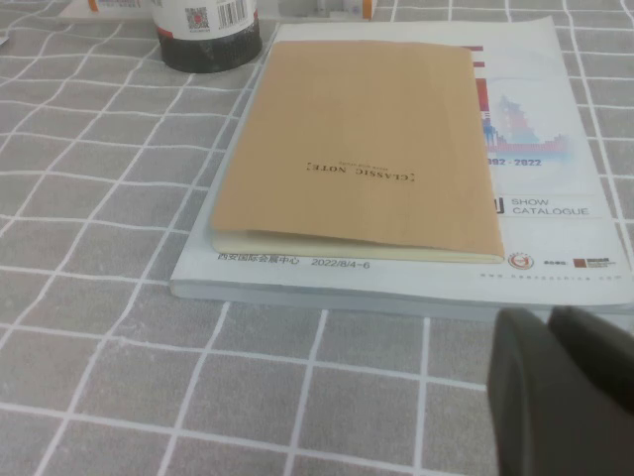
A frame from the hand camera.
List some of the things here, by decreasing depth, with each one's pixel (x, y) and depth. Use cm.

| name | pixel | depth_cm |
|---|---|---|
| black bottle | [195, 36] | 45.4 |
| brown notebook | [342, 149] | 33.9 |
| white catalogue book | [562, 245] | 29.3 |

